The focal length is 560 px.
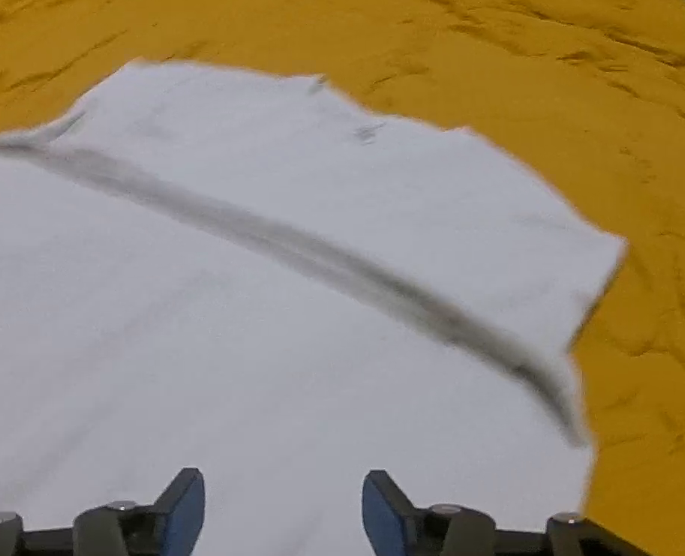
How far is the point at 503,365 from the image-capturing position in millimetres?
332

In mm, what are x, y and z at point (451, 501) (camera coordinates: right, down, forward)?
(53, 103, 247)

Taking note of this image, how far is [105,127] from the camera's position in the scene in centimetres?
45.4

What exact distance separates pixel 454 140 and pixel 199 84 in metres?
0.261

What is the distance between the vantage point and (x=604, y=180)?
1.835 ft

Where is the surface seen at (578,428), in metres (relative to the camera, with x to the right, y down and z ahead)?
(0.137, 0.082, 0.296)

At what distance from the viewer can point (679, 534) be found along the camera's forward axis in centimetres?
26.0

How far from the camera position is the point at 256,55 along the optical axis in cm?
63.7

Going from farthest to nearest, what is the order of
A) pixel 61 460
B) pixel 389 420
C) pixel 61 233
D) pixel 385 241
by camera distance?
pixel 385 241 > pixel 61 233 > pixel 389 420 > pixel 61 460

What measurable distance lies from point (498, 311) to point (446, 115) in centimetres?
30.0

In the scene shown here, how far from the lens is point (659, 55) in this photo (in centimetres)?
108.3

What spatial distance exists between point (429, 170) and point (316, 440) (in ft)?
0.993

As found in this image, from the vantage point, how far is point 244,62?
615mm

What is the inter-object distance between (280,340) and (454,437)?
0.109 metres

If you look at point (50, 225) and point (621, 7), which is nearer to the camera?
point (50, 225)

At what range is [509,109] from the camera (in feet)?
2.086

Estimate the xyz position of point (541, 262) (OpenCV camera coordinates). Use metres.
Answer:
(0.156, -0.015, 0.424)

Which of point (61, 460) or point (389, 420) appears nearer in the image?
point (61, 460)

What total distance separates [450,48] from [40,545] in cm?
81.2

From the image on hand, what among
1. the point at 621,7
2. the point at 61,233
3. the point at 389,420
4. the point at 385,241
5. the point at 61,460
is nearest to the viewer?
the point at 61,460

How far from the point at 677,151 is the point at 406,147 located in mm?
466

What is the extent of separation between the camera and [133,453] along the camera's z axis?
23.4 centimetres
